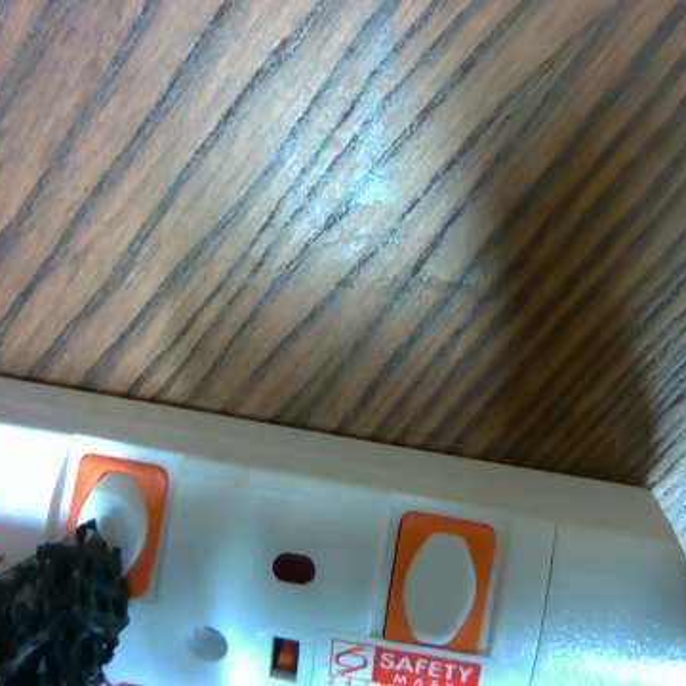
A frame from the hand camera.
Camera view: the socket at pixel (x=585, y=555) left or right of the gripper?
Going by the photo, right.
